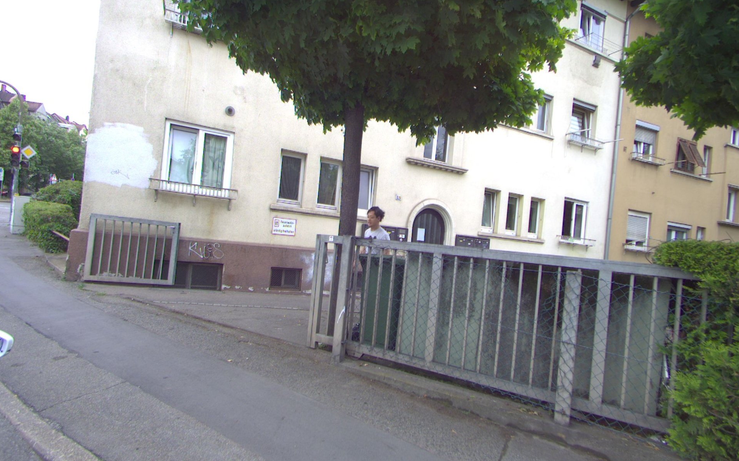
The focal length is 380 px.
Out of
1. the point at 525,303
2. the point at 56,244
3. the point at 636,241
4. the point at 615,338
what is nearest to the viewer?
the point at 615,338

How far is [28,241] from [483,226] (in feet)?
39.5

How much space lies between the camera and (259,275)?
7.72 meters

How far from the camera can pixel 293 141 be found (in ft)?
26.5

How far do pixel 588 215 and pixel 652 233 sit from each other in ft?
10.4

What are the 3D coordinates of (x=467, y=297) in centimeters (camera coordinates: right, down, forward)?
(88, 58, 340)

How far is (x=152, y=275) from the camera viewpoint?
684 cm

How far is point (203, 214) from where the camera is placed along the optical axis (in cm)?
738

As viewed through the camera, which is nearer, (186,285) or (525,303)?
(525,303)

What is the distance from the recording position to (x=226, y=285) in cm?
748

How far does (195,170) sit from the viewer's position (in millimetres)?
7381

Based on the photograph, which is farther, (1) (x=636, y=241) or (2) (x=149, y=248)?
(1) (x=636, y=241)

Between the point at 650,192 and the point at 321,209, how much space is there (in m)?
11.7

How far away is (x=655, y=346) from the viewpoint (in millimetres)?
2654

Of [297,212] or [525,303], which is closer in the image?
[525,303]

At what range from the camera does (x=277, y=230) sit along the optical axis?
7968mm

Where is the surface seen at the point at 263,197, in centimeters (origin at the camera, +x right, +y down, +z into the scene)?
(-216, -65, 785)

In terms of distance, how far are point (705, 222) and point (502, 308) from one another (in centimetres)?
1601

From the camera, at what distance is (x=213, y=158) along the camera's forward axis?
298 inches

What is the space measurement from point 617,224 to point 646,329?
11.6 metres

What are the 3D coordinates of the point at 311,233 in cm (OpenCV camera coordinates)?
(-125, 5, 828)

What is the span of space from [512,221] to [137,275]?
10.8 metres

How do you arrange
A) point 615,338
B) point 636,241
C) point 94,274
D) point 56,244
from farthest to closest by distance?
point 636,241 → point 56,244 → point 94,274 → point 615,338
